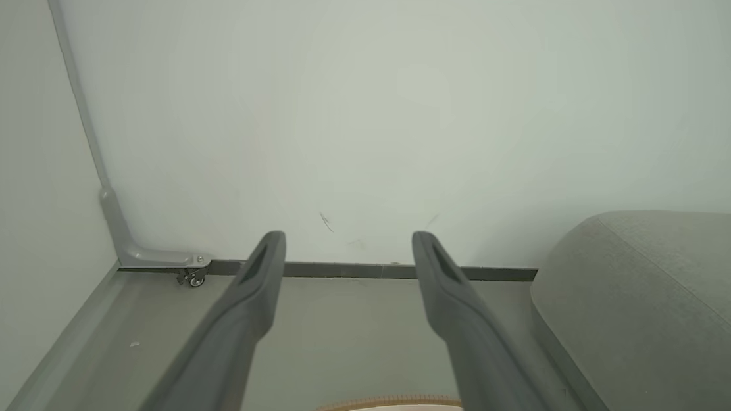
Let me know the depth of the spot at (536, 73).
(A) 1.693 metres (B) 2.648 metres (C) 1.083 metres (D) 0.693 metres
D
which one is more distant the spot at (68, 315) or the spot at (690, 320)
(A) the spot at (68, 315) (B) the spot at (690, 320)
A
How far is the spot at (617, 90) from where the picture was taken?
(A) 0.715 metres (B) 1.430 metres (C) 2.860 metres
A
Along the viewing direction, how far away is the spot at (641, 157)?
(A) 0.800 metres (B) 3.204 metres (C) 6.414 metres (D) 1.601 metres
A
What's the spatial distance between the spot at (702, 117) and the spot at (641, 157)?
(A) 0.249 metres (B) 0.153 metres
B
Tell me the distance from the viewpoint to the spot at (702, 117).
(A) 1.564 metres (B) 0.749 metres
B
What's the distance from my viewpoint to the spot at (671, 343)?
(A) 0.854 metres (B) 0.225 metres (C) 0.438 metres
C
